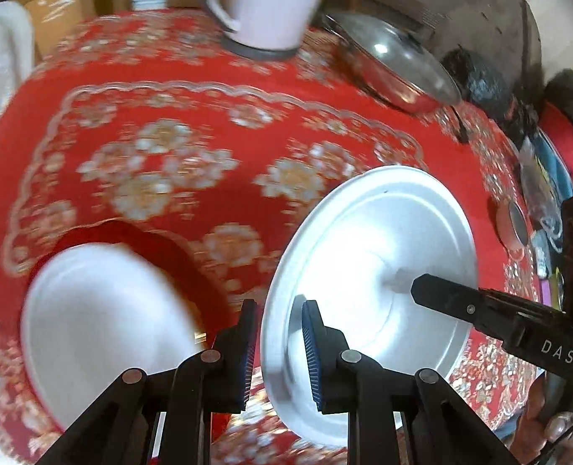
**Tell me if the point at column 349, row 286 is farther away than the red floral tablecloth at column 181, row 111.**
No.

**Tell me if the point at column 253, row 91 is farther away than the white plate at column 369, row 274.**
Yes.

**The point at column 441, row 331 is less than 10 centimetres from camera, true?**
No.

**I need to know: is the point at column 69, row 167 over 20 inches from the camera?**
No.

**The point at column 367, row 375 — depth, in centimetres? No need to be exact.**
6

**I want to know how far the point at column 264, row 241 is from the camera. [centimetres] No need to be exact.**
25

